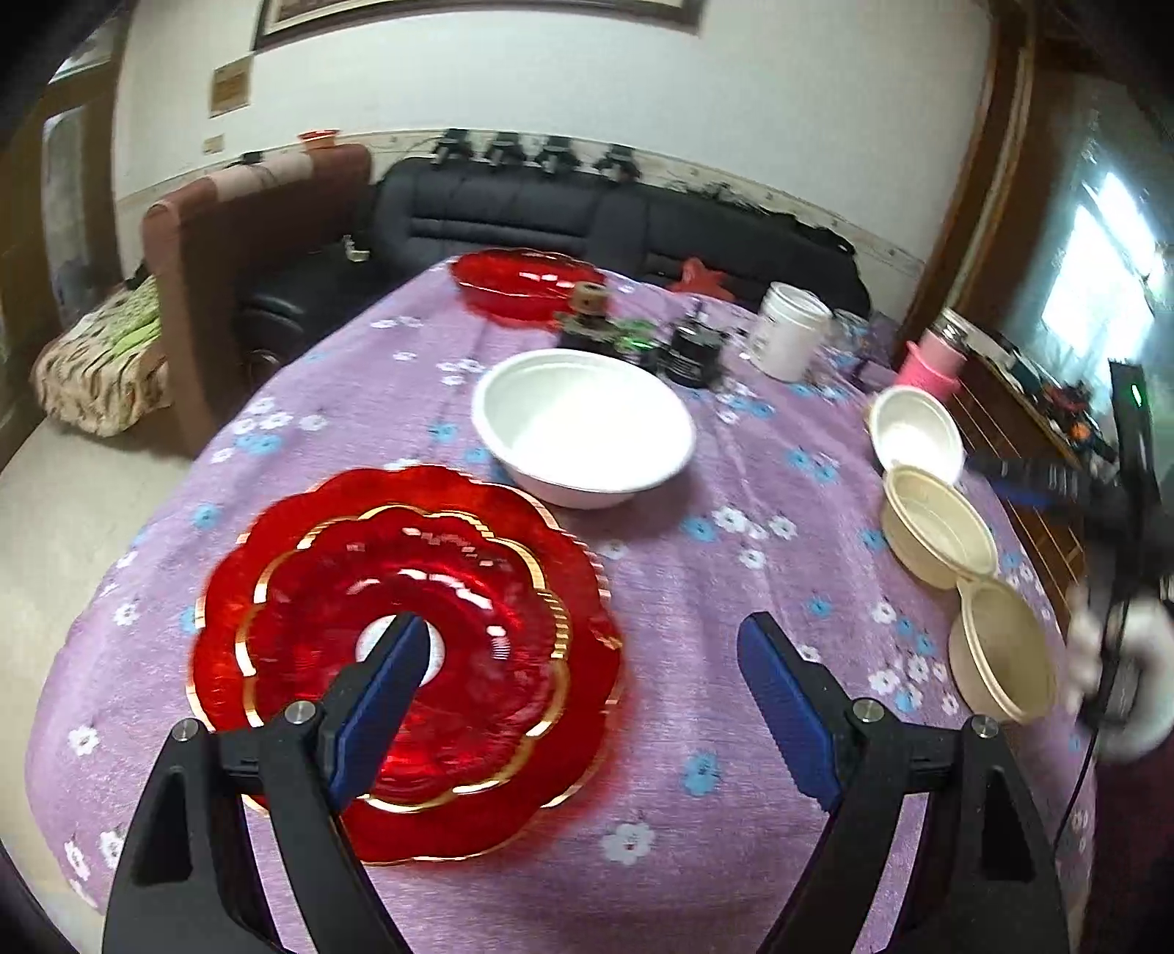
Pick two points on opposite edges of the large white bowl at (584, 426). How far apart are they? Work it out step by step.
True span ≈ 14.5 cm
Edges: (470, 406), (691, 455)
Apparent span = √((691 − 470)² + (455 − 406)²) = 226 px
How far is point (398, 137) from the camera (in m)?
1.231
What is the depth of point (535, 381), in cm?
33.5
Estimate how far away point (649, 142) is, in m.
1.235
